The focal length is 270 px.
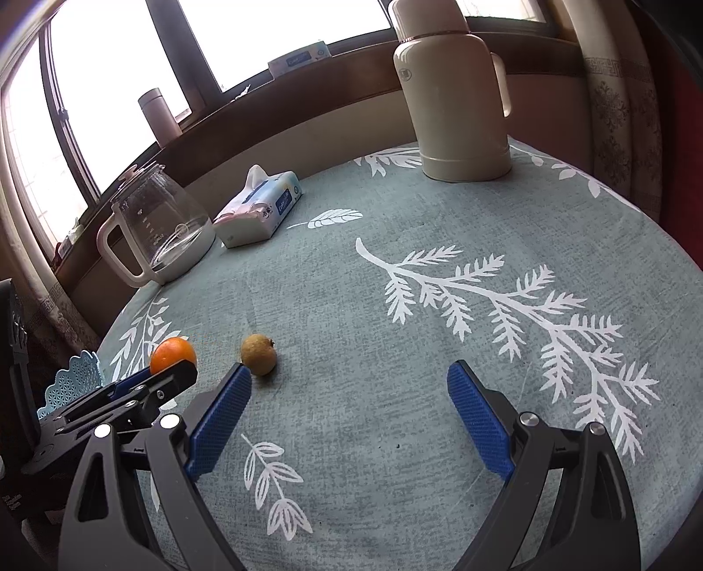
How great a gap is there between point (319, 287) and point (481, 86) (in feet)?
0.911

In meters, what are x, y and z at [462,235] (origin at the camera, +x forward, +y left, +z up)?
(0.212, -0.096, 0.047)

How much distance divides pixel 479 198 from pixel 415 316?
0.159 m

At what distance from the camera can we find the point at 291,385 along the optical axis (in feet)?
0.554

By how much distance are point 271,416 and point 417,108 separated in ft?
1.116

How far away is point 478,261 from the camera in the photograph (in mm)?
186

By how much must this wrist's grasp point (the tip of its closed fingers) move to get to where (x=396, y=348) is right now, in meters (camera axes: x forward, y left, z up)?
(0.031, -0.028, 0.001)

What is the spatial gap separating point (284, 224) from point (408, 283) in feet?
0.754

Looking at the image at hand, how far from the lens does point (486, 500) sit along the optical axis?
81mm

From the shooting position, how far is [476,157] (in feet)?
0.856

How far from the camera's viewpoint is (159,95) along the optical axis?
38.7 centimetres

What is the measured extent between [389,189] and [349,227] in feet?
0.300

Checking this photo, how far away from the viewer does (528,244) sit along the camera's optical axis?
177mm

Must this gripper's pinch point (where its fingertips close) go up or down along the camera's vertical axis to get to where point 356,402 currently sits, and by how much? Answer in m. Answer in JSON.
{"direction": "down", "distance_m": 0.027}

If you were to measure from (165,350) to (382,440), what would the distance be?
0.504 feet

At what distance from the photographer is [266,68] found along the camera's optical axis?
50.0 cm

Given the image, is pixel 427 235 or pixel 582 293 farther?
pixel 427 235

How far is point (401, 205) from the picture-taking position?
27.5 centimetres

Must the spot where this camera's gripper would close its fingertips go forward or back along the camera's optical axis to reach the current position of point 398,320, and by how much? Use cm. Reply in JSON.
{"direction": "forward", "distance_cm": 4.6}

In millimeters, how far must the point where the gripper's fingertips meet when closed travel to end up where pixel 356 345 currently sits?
43

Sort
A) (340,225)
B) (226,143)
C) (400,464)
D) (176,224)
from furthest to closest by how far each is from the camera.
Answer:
(226,143), (176,224), (340,225), (400,464)

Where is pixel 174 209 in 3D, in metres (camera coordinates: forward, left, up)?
(0.365, 0.287, 0.132)

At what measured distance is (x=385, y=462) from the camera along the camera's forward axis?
0.372 feet

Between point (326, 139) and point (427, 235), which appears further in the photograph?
point (326, 139)

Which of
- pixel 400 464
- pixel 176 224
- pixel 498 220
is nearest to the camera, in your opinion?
pixel 400 464

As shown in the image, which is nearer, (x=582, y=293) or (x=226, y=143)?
(x=582, y=293)

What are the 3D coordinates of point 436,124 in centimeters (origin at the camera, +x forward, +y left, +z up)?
(25.6, -10.0, 18.9)
